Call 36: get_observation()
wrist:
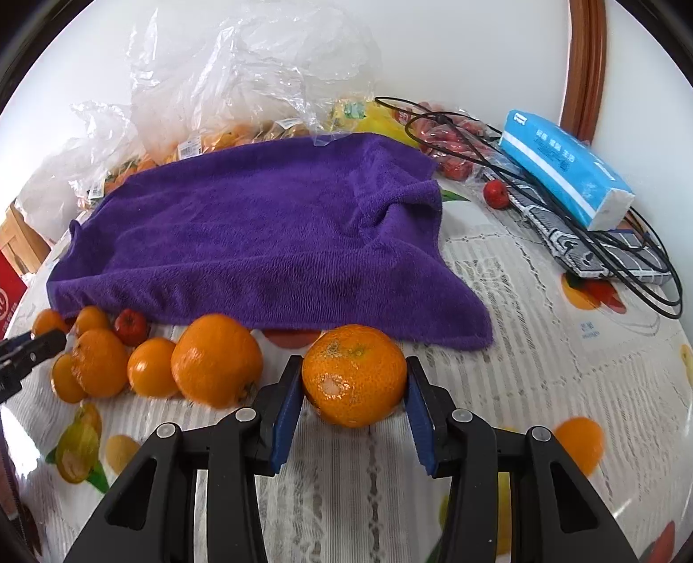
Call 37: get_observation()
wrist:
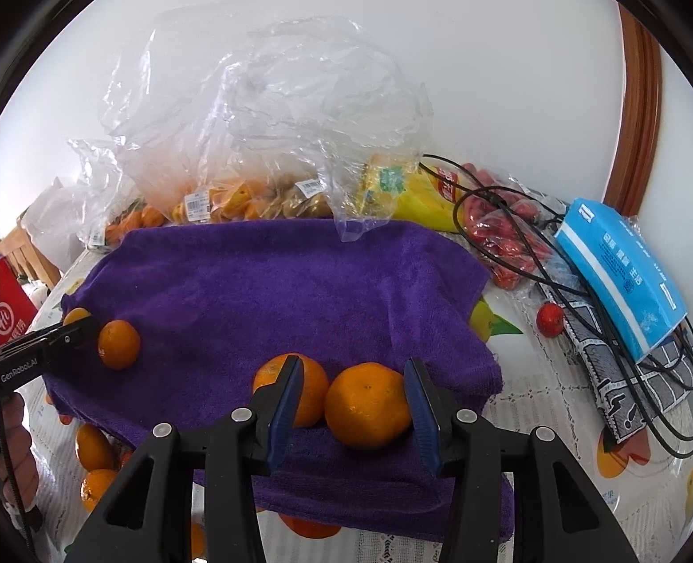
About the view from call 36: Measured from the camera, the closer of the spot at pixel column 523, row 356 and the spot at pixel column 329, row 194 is the spot at pixel column 523, row 356.
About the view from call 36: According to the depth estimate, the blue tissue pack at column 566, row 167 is 18.0cm from the camera.
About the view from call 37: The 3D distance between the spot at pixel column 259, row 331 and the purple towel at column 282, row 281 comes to 5.6cm.
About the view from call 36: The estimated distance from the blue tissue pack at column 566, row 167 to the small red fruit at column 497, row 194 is 8.5cm.
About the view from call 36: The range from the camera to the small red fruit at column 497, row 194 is 21.6cm.
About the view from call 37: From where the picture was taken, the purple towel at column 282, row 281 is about 23.0cm away.
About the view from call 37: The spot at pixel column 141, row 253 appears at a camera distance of 24.6cm.
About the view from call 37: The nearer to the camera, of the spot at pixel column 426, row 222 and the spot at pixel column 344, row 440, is the spot at pixel column 344, row 440.
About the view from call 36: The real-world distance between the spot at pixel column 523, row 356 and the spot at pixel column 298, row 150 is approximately 27.8cm.
